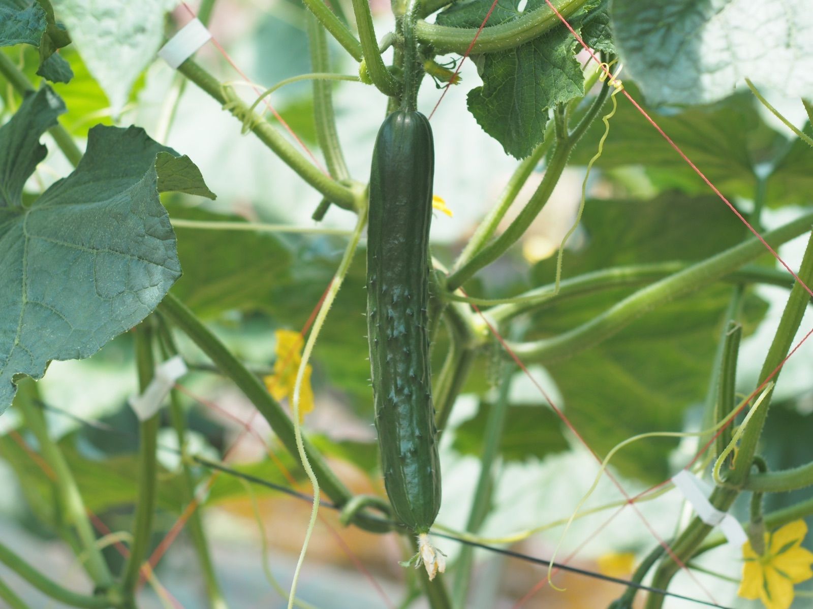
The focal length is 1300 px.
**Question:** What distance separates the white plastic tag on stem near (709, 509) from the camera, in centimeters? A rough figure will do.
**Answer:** 64 cm.

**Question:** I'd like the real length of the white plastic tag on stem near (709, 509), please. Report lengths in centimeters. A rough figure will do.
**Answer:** 5 cm.

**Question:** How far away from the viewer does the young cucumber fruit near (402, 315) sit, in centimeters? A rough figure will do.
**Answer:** 56 cm.

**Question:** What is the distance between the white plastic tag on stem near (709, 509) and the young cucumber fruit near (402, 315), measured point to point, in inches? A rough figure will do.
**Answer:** 8 in.

